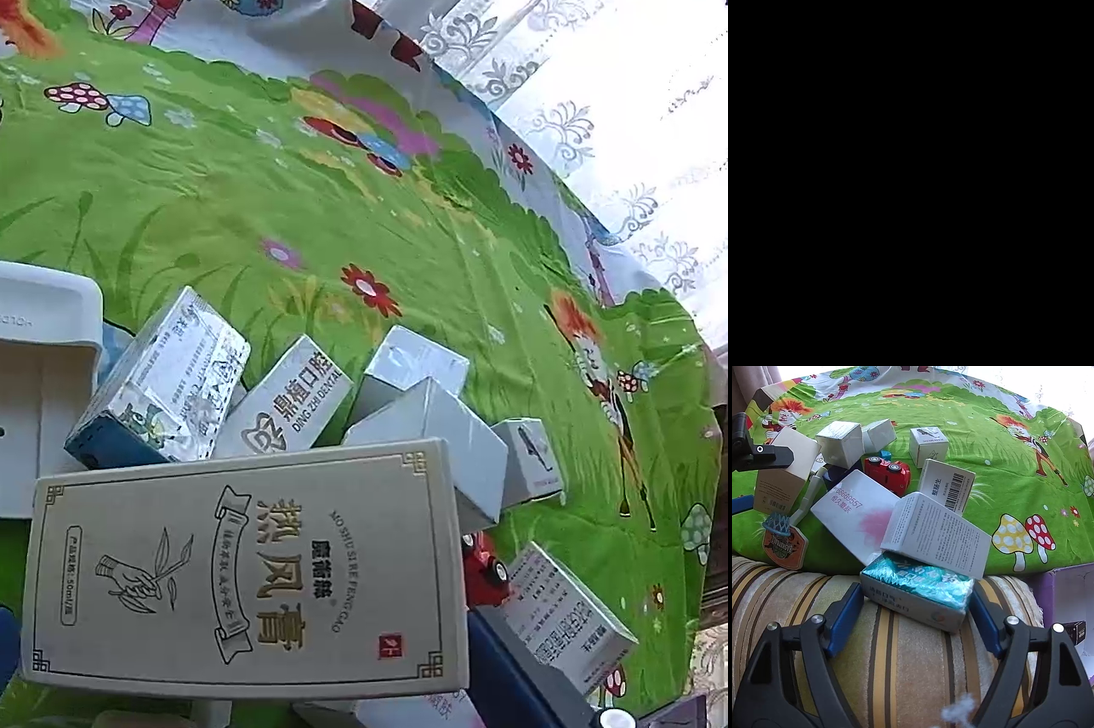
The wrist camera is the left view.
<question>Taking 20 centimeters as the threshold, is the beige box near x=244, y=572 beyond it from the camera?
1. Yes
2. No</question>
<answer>2</answer>
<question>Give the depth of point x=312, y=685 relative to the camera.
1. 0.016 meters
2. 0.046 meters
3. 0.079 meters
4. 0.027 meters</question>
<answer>3</answer>
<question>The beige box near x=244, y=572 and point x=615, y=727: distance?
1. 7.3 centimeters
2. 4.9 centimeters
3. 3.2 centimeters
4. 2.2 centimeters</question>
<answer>1</answer>
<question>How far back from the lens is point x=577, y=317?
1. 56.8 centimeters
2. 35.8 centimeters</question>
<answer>1</answer>
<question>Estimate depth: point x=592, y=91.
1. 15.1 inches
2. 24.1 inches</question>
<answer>2</answer>
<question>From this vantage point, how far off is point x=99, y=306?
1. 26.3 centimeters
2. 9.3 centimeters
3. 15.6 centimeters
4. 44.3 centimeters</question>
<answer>3</answer>
